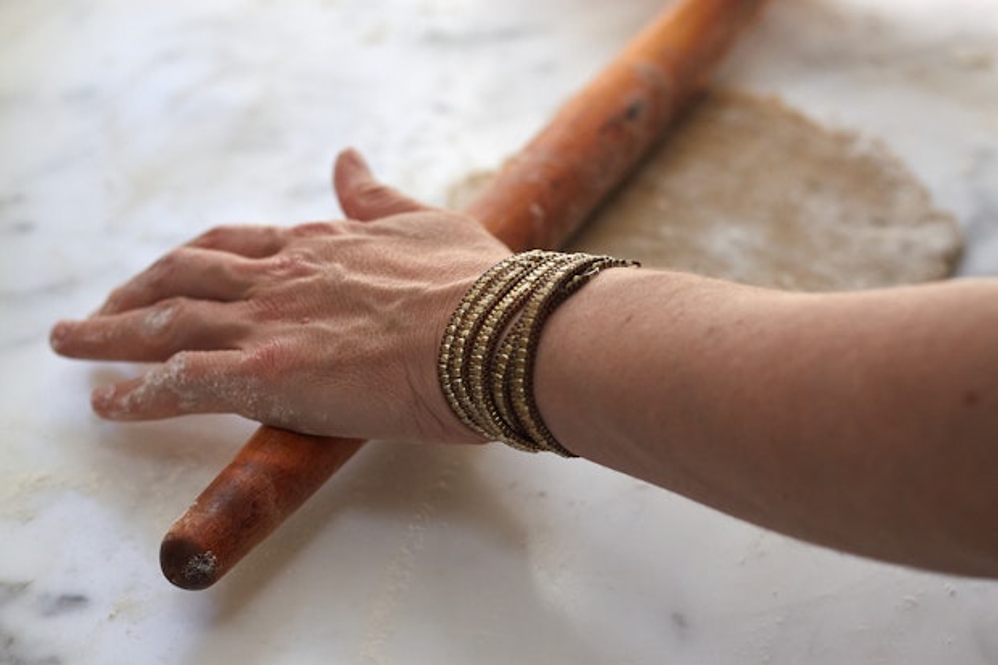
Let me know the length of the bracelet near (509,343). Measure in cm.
6.5 centimetres
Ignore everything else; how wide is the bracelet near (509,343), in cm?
3.1 centimetres
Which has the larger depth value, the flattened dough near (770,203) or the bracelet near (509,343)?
the flattened dough
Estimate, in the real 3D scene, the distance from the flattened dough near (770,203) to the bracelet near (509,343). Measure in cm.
23.2 centimetres
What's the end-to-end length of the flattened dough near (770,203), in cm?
22.2 centimetres
